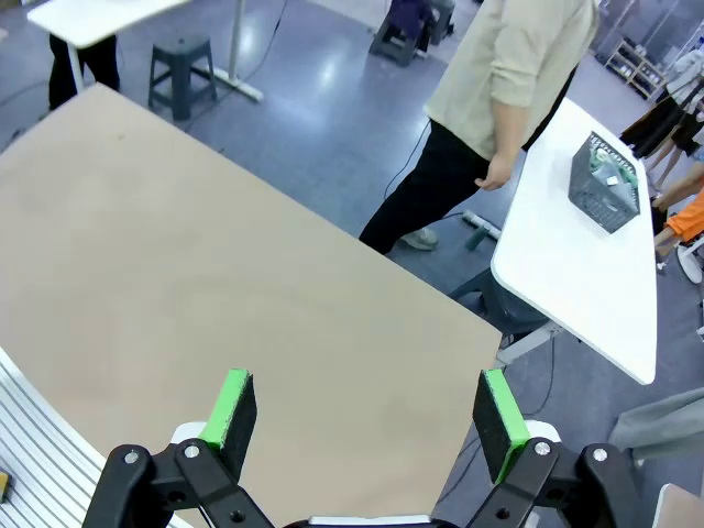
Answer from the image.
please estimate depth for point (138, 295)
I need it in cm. approximately 62.0 cm
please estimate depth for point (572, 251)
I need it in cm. approximately 97.9 cm
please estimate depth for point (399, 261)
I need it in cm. approximately 191.4 cm
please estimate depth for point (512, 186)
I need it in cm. approximately 246.2 cm
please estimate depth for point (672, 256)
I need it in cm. approximately 274.8 cm
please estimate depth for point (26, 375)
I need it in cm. approximately 49.0 cm
